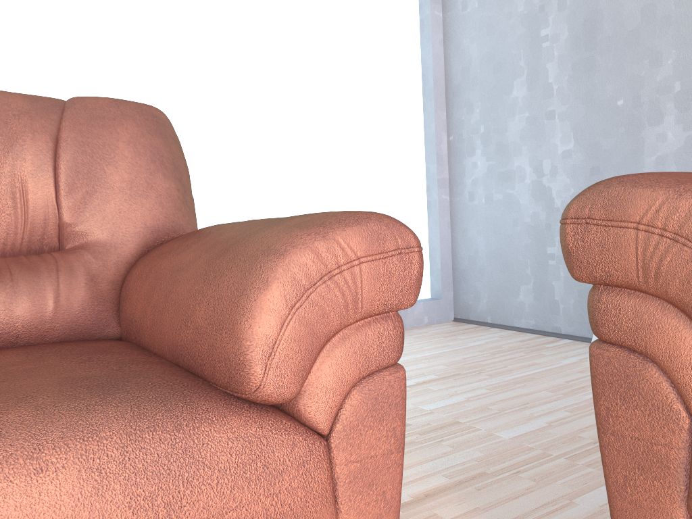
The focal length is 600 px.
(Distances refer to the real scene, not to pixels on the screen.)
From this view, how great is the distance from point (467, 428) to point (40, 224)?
4.06 feet

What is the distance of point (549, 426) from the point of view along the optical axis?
1.71 metres

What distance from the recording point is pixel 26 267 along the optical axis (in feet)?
3.45

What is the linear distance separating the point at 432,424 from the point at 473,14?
2379 mm

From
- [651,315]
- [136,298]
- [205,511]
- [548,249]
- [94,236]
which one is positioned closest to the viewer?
[205,511]

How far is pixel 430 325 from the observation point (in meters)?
3.44

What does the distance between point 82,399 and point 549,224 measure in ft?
8.64

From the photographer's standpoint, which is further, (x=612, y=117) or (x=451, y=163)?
(x=451, y=163)

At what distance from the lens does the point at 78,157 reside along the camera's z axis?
1166mm

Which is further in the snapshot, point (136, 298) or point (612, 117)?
point (612, 117)

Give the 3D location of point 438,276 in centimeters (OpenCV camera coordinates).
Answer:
(54, 10, 351)

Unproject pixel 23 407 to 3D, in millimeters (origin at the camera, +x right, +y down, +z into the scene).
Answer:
(-341, 157, 635)

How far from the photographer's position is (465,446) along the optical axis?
160cm

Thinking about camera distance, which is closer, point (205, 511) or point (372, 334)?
point (205, 511)

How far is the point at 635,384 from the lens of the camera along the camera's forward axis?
0.74 metres

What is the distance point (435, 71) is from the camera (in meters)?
3.43

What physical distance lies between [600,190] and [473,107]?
8.76 ft

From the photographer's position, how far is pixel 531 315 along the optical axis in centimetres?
307

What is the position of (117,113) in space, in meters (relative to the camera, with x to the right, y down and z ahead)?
(-0.49, -0.32, 1.29)

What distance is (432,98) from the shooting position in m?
3.44

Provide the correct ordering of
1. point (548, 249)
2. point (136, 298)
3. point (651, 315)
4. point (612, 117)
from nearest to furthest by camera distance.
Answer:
1. point (651, 315)
2. point (136, 298)
3. point (612, 117)
4. point (548, 249)

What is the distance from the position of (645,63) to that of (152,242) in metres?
2.19

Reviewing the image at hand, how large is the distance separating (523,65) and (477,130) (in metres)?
0.43
